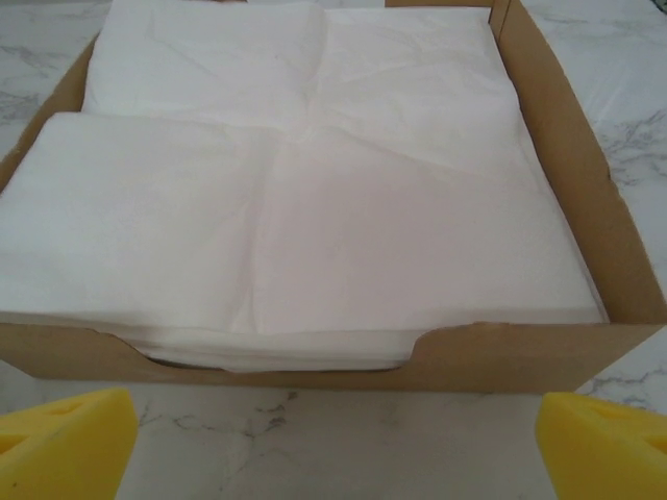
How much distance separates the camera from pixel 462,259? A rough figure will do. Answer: 138 mm
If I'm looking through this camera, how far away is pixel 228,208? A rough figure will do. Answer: 152 mm
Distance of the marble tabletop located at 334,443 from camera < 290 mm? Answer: yes
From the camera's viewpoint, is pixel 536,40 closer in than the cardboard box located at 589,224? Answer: no
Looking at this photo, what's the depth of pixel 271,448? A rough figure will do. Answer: 141 mm
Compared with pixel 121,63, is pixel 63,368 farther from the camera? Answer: no
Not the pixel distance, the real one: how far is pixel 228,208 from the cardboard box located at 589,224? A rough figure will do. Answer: 127 mm
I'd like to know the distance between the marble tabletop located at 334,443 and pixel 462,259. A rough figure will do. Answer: 77 mm
